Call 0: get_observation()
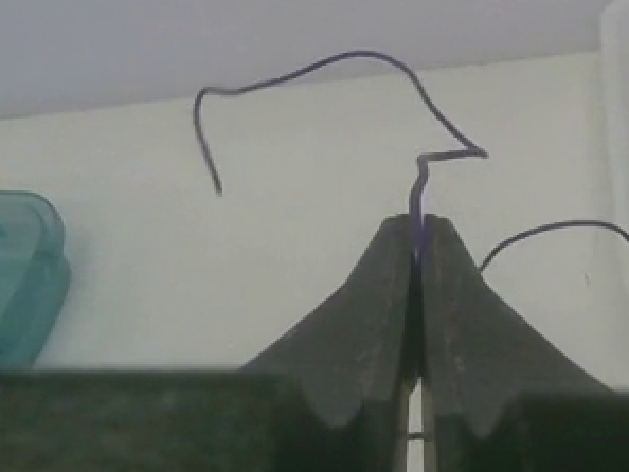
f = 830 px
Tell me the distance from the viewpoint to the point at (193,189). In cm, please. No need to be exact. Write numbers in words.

ninety-five centimetres

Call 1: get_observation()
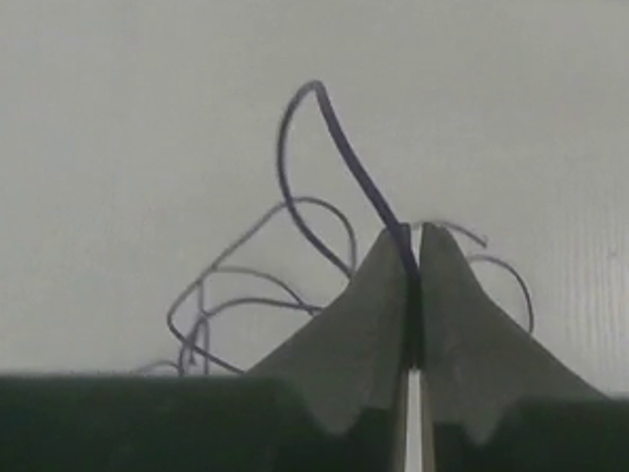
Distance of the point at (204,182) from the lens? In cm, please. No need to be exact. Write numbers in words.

forty-nine centimetres

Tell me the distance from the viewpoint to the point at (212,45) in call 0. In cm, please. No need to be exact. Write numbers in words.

ninety-seven centimetres

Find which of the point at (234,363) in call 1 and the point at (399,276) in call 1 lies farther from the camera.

the point at (234,363) in call 1

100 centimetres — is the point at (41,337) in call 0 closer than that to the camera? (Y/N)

Y

